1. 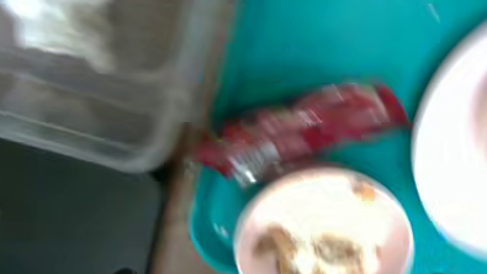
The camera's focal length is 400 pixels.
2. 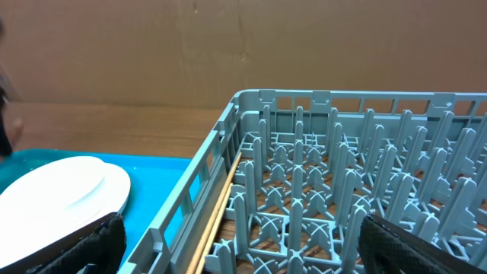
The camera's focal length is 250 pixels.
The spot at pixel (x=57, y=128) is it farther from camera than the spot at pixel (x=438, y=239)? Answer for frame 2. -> yes
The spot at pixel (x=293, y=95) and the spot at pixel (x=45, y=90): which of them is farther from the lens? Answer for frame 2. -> spot at pixel (x=45, y=90)
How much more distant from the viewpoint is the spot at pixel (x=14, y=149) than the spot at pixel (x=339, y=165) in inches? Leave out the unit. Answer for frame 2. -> 8.7
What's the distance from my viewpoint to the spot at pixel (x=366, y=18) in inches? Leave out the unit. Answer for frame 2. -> 19.0
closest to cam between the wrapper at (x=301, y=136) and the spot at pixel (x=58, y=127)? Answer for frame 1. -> wrapper at (x=301, y=136)
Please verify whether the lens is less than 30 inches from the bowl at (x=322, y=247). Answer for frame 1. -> yes
